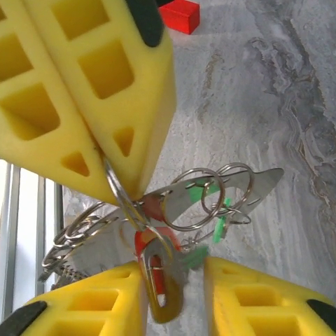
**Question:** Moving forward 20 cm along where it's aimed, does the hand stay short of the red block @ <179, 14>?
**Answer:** yes

